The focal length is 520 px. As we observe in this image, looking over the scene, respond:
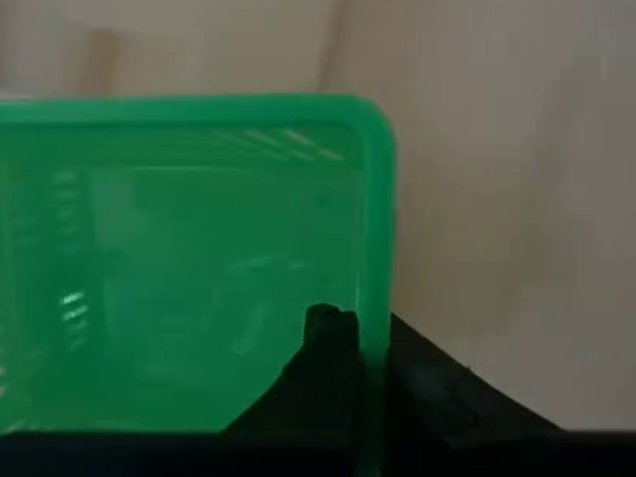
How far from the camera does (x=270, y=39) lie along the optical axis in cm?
16.7

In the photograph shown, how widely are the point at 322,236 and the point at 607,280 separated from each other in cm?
8.8

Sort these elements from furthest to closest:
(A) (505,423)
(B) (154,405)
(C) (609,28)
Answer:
(B) (154,405), (C) (609,28), (A) (505,423)

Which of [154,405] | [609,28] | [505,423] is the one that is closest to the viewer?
[505,423]

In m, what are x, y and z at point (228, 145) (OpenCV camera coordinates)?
(-0.028, -0.029, 0.164)

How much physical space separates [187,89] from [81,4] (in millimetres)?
47

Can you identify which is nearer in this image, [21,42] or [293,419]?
[293,419]

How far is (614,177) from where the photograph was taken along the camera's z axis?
155 millimetres

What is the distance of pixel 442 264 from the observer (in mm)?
165

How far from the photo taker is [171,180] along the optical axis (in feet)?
0.546

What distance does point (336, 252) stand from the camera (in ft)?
0.535

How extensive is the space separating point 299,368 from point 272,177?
0.096 metres

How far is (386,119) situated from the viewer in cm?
16.0

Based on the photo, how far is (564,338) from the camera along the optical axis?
0.527 feet

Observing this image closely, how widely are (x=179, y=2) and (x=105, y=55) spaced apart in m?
0.031

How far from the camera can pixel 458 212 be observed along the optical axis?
16.3 centimetres

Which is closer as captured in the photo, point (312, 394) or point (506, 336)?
point (312, 394)

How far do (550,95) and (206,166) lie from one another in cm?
10.7

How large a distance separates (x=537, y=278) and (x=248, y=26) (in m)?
0.121

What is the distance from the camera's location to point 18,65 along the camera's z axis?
0.596 ft

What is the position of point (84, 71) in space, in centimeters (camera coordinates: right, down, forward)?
(-8.0, -5.7, 17.8)

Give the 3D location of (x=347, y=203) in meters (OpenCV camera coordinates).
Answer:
(0.009, -0.011, 0.161)
